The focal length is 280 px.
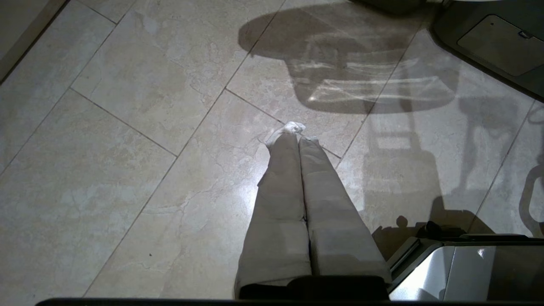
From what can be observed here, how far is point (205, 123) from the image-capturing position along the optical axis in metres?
0.672

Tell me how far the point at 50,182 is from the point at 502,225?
3.556 ft

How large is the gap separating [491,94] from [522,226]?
0.330m

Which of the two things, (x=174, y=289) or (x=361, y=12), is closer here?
(x=174, y=289)

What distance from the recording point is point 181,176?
25.67 inches

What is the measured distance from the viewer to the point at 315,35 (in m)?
0.711

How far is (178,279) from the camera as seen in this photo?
0.620 meters

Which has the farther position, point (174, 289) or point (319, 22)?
point (319, 22)

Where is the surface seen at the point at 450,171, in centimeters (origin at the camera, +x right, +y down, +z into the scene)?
(43.0, 3.7, 66.3)

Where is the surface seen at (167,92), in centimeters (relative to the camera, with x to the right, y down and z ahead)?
(-26.1, -15.7, 68.0)

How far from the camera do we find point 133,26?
0.703 meters

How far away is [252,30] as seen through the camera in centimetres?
70.9

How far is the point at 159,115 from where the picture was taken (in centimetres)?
67.2

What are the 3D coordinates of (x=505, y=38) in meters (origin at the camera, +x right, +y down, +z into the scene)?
(0.498, -0.254, 0.585)

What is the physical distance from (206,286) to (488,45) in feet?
2.772

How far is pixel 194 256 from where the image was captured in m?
0.627

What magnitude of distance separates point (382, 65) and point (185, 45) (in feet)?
1.660

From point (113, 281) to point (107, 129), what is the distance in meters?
0.356

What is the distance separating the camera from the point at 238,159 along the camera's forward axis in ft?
2.170

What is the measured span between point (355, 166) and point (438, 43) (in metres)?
0.398
